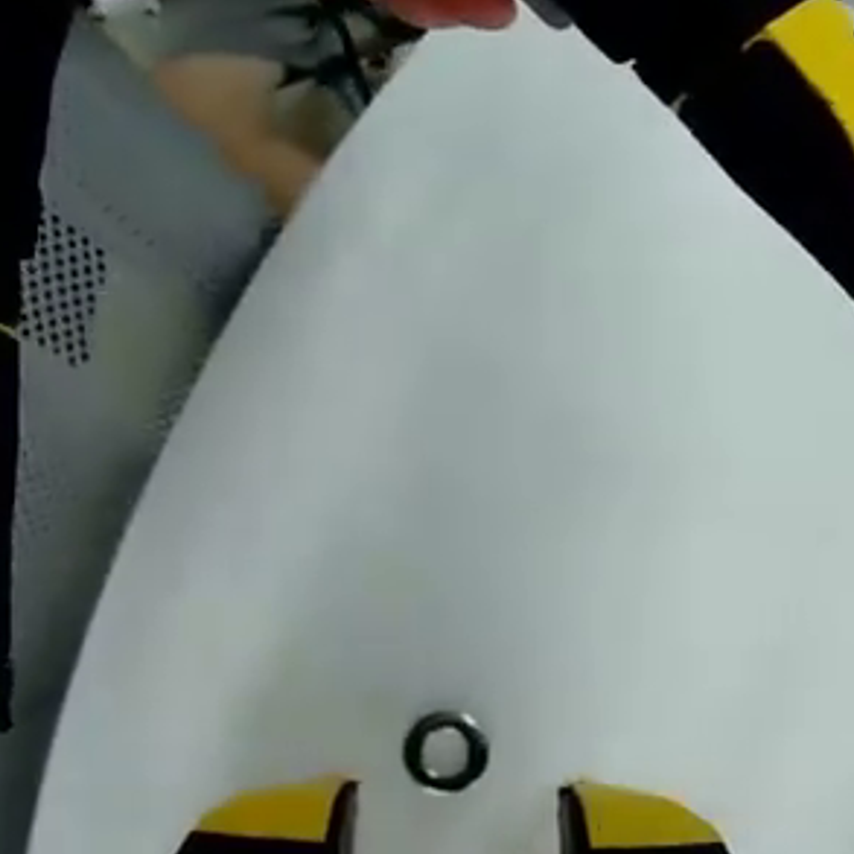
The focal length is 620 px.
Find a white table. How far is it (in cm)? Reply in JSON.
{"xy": [645, 476], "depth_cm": 14.9}
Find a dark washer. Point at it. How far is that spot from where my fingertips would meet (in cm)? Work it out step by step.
Where the fingertips would meet: at (450, 800), depth ≈ 12.5 cm
Dark washer: at (441, 750), depth ≈ 13.8 cm
Ahead = object depth - fingertip depth = 13.8 - 12.5 = 1.3 cm
Right of the fingertips ≈ -0.2 cm
Down from the fingertips ≈ -0.7 cm
Total distance = sqrt(ahead^2 + right^2 + down^2) = sqrt(1.3^2 + (-0.2)^2 + (-0.7)^2) = 1.5 cm
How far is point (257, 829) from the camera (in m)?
0.084
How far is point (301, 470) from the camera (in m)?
0.156
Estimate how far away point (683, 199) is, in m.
0.167
